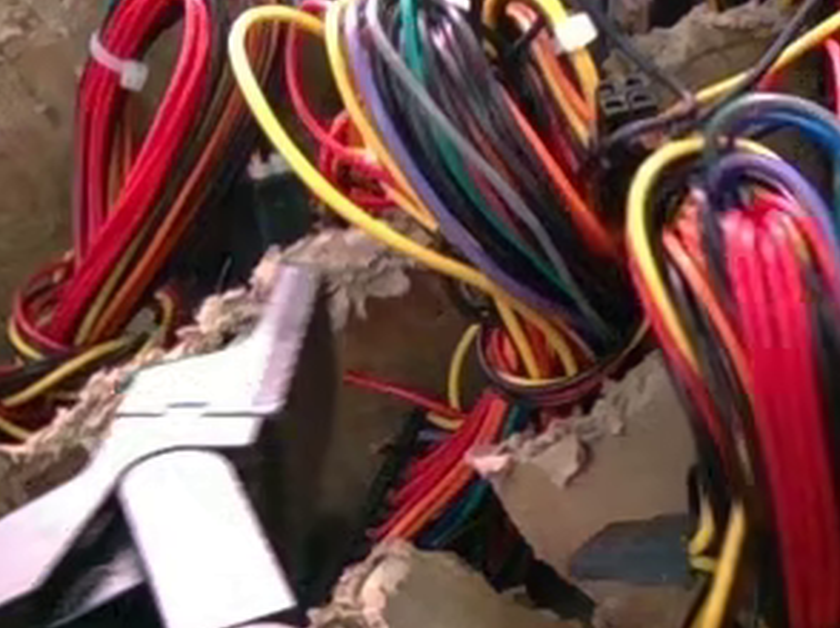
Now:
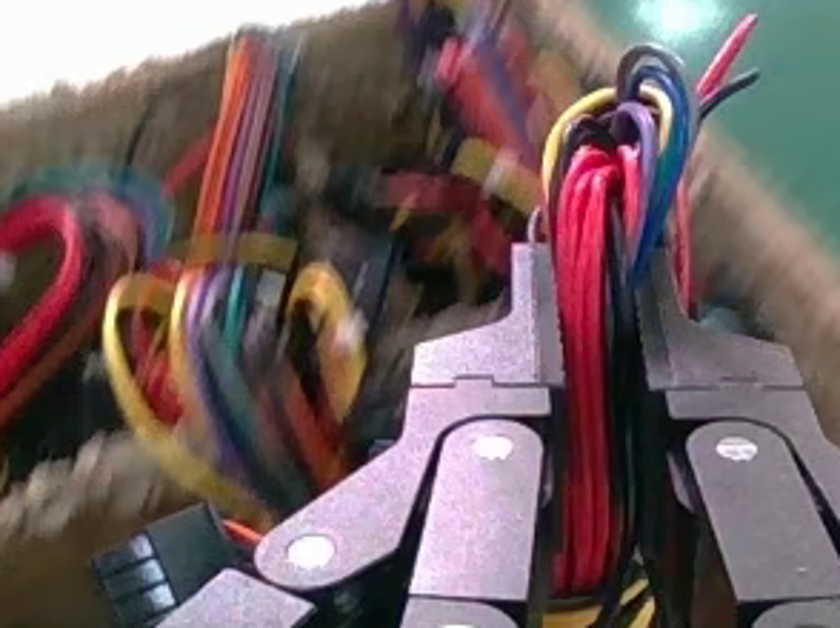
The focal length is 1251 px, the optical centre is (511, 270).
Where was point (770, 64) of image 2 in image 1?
out of view
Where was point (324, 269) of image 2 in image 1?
out of view
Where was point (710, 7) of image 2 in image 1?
out of view
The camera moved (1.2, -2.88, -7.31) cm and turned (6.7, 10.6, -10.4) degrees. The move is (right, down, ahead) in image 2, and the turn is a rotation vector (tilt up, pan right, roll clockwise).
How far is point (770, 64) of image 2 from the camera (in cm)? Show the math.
Same point in image 1: out of view, so can't triangulate
Depth by eye ≈ 182.1 cm
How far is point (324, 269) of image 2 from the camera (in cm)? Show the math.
Same point in image 1: out of view, so can't triangulate
Depth by eye ≈ 27.5 cm
